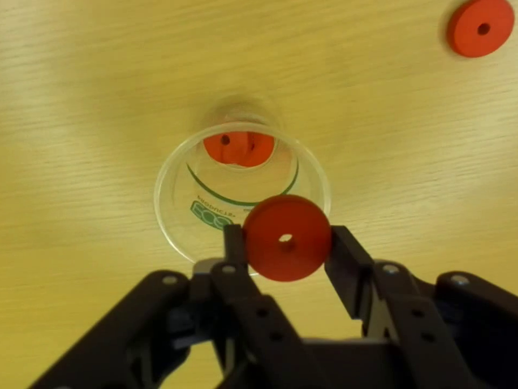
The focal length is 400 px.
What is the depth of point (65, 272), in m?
0.386
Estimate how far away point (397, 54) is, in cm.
27.1
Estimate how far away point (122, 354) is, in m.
0.089
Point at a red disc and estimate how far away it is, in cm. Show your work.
Location: (288, 216)
Opposite edges: (282, 194), (293, 280)
Span in pixels = √((293 − 282)² + (280 − 194)²) = 87 px
True span ≈ 3.7 cm
Depth = focal length × true span / span in pixels = 400 × 3.7 / 87 = 17.0 cm
